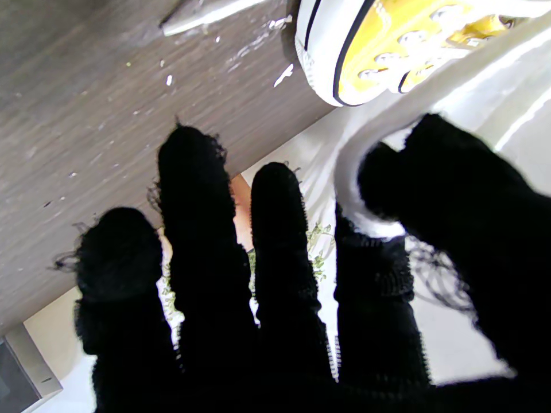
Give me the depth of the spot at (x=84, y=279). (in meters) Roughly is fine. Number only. 0.08
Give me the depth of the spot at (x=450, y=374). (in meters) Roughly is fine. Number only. 0.51
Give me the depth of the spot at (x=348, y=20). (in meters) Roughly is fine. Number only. 0.14
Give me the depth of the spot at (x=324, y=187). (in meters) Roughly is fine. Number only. 0.50
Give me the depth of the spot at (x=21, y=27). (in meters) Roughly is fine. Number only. 0.08
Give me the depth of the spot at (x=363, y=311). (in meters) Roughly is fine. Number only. 0.11
